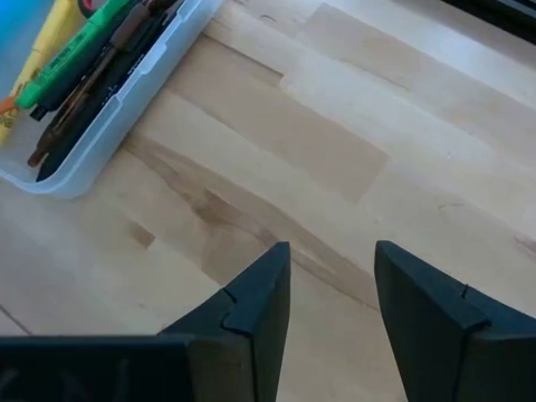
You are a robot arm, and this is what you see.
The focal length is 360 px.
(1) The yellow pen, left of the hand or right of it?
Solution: left
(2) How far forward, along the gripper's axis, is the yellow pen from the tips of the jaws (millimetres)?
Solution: 210
